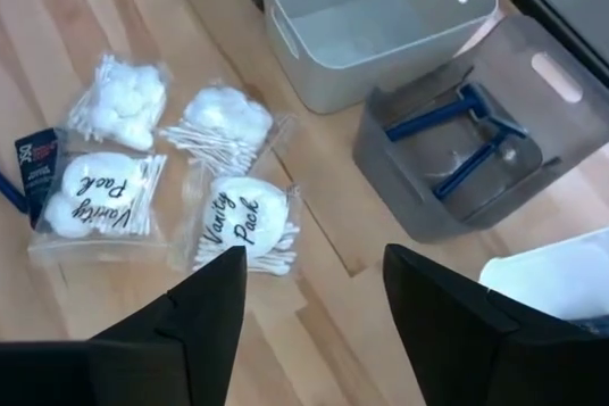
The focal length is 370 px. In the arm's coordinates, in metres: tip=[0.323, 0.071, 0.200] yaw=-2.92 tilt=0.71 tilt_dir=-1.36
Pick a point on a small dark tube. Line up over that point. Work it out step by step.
Small dark tube: pixel (35, 165)
Spot straight below the gripper: (298, 314)
Offset right in the picture ≈ -0.230 m
Offset up in the picture ≈ 0.121 m
Picture right, in the arm's axes = (cos(yaw), sin(yaw)) = (cos(-2.92), sin(-2.92)) = (-0.976, -0.220)
Picture up, in the arm's axes = (-sin(yaw), cos(yaw)) = (0.220, -0.976)
Move = offset right × picture right + offset up × picture up = -0.230 × (-0.976, -0.220) + 0.121 × (0.220, -0.976) = (0.251, -0.067) m
Goal = tip + move = (0.323, 0.071) + (0.251, -0.067) = (0.574, 0.004) m
Distance to move = √(0.251² + (-0.067)²) = 0.260 m
Lined up already (within 0.02 m)? 0.260 ≥ 0.02, so no
